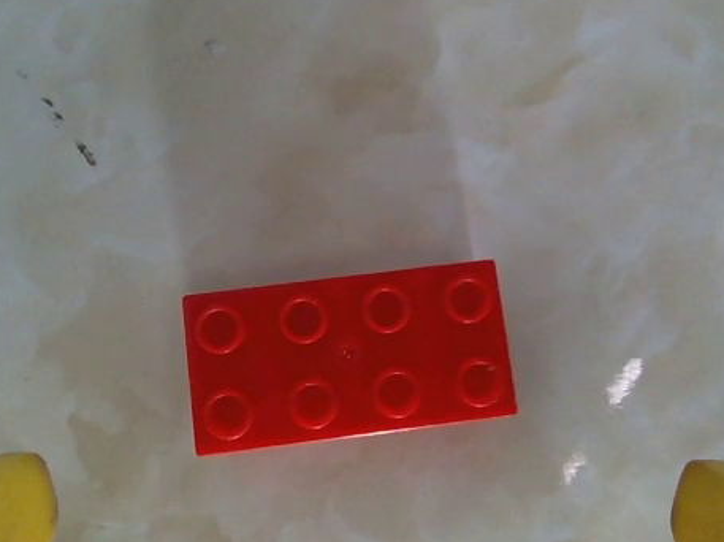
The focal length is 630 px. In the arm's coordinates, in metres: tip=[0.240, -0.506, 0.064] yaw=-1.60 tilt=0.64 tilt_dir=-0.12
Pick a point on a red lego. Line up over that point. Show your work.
Red lego: pixel (357, 355)
Going straight down, the gripper lands at: (349, 453)
Error right in the picture: about 0.000 m
Error up in the picture: about 0.021 m
Picture right, in the arm's axes = (cos(yaw), sin(yaw)) = (cos(-1.60), sin(-1.60)) = (-0.029, -1.000)
Picture up, in the arm's axes = (-sin(yaw), cos(yaw)) = (1.000, -0.029)
Move = error right * picture right + error up * picture up = 0.000 * (-0.029, -1.000) + 0.021 * (1.000, -0.029) = (0.021, -0.001) m
Goal = tip + move = (0.240, -0.506) + (0.021, -0.001) = (0.261, -0.507) m
Length of the move = sqrt(0.021^2 + (-0.001)^2) = 0.021 m
Lined up before the move (within 0.02 m)? 0.021 >= 0.02, so no
